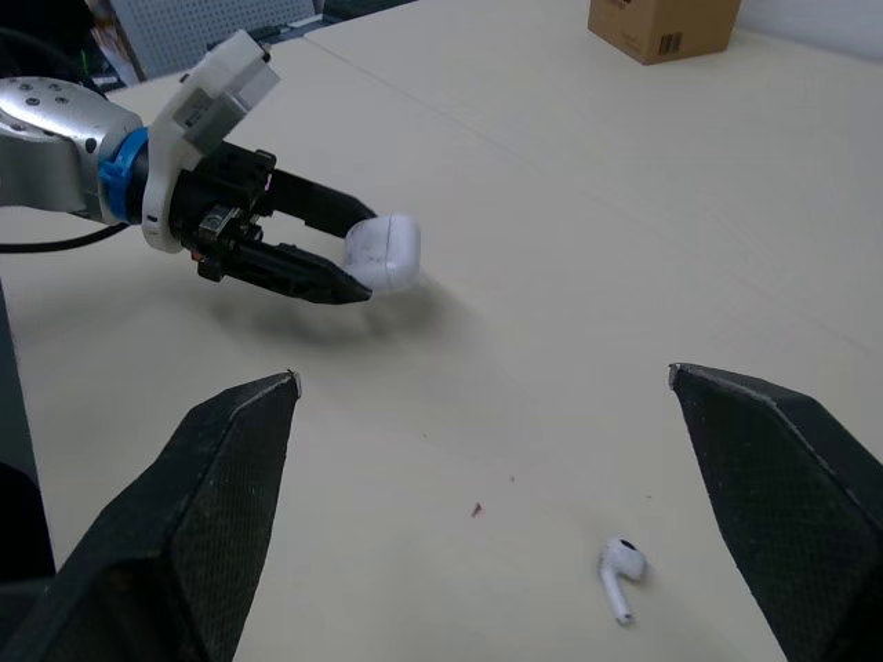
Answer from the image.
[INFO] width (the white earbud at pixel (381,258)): 1.6 inches
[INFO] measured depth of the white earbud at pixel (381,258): 11.4 inches
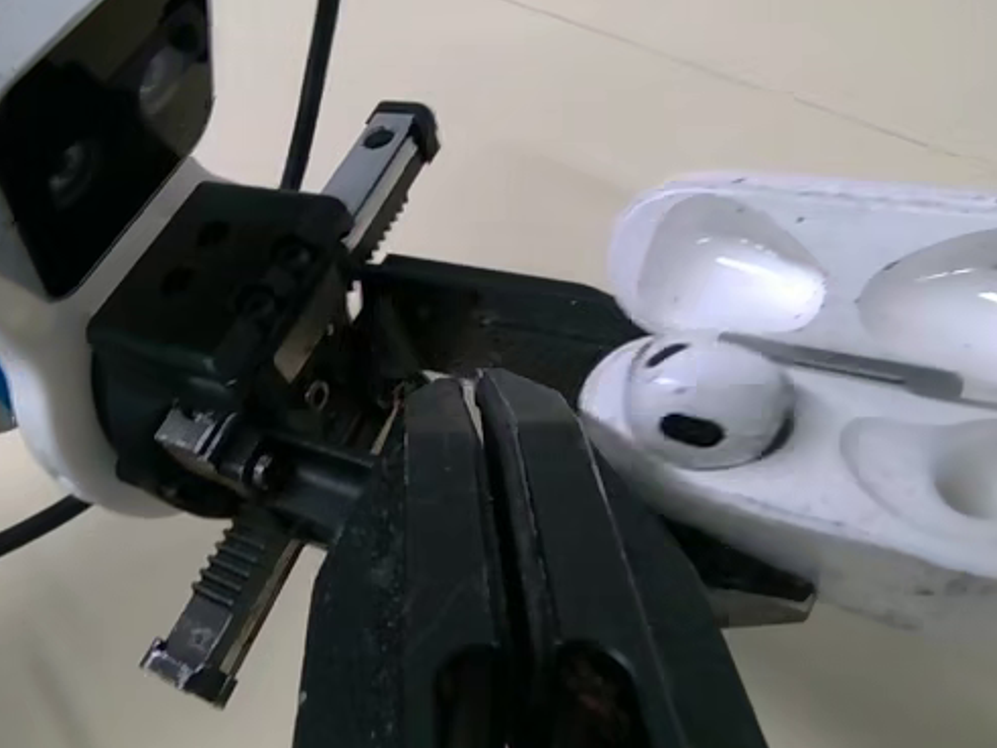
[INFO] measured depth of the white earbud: 3.2 inches
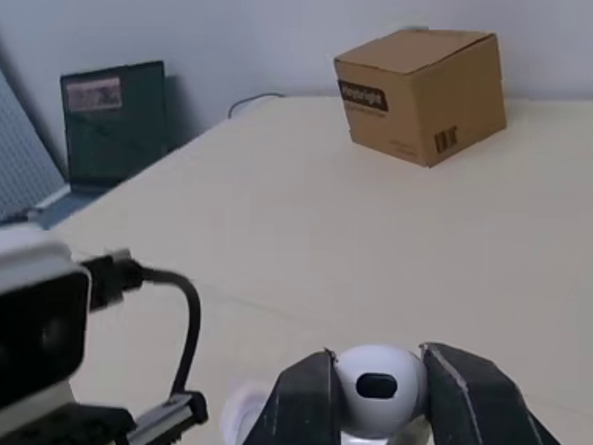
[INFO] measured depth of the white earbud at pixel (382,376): 3.7 inches
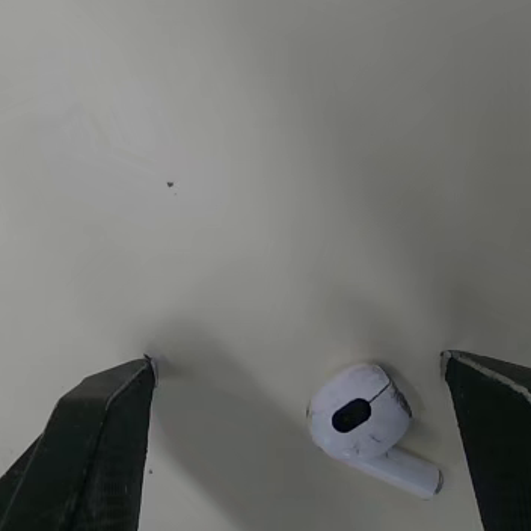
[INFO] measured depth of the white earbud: 4.0 inches
